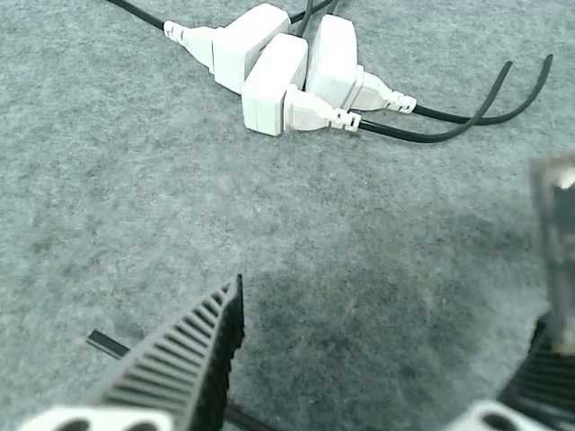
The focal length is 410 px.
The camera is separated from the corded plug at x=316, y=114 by 16.4 centimeters.
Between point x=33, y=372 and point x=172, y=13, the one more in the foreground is point x=33, y=372.
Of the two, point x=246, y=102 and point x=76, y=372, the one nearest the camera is point x=76, y=372.
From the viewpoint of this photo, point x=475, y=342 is 15.2 centimeters away.
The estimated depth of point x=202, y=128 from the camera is 16.7 centimeters.
